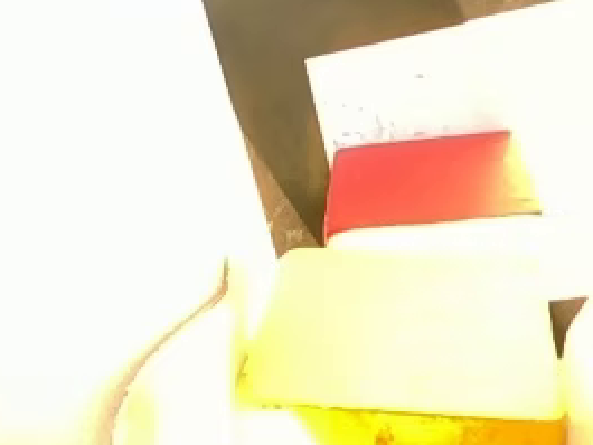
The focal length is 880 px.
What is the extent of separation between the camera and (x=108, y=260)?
0.220 meters

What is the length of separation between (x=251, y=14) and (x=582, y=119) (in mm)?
74

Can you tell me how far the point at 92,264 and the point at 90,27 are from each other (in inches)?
2.35

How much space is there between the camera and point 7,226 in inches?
8.59

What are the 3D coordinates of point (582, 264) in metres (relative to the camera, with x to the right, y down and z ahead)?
(0.067, 0.010, 0.209)

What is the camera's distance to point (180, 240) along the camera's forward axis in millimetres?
216

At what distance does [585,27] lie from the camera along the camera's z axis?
185 mm

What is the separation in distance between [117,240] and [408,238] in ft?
0.282

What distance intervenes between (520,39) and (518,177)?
0.102ft

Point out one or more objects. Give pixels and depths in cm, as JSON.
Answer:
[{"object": "red cube", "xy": [426, 180], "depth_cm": 17.8}]

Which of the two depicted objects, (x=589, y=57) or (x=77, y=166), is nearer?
(x=589, y=57)

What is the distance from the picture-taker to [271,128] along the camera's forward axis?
20.1 cm

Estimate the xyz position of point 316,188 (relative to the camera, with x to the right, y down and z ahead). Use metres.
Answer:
(0.004, -0.007, 0.206)

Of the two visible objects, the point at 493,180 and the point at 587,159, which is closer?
the point at 493,180

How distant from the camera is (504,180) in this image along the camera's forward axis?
175 mm

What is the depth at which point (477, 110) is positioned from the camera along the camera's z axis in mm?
195

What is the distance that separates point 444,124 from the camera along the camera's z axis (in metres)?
0.197
